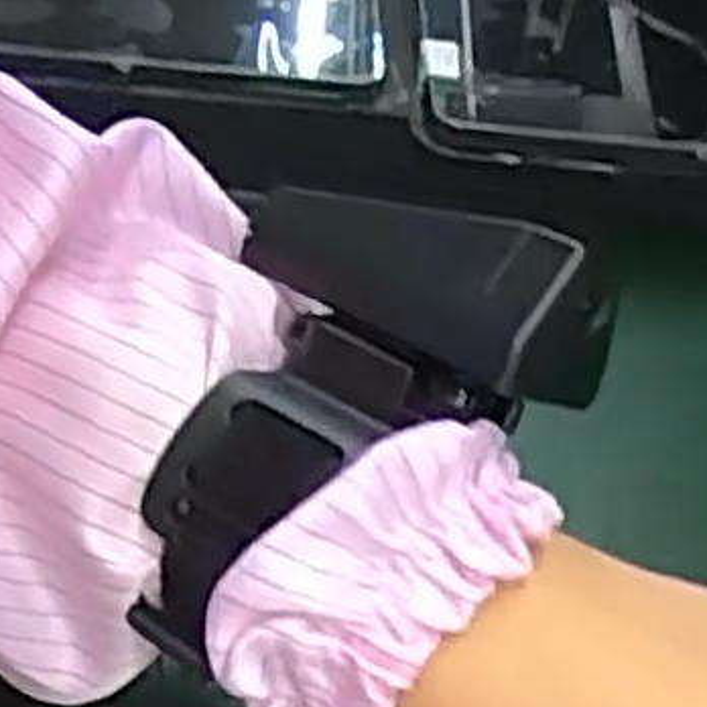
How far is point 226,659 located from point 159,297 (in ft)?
0.231

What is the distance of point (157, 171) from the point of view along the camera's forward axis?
296 mm

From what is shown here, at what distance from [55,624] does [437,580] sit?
3.05 inches

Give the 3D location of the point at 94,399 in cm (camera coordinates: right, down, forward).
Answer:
(-4.7, 0.8, 25.4)

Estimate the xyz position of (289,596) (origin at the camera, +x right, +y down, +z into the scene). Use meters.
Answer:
(-0.011, 0.040, 0.232)

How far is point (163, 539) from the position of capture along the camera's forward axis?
0.819ft

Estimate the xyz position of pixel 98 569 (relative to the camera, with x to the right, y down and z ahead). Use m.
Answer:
(-0.046, 0.039, 0.251)

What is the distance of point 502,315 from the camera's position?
0.260m

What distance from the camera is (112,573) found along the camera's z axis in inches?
9.87

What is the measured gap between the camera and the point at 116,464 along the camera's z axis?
0.252 metres

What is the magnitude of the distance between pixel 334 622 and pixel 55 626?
0.063 metres

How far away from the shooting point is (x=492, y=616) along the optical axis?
23.4 centimetres

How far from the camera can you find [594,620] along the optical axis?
239 millimetres

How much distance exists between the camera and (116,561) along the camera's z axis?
0.250m

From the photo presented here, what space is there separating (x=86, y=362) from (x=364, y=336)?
0.051m

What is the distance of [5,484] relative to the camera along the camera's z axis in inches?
10.34

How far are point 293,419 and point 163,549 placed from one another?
3.3cm

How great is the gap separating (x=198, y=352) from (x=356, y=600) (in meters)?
0.056
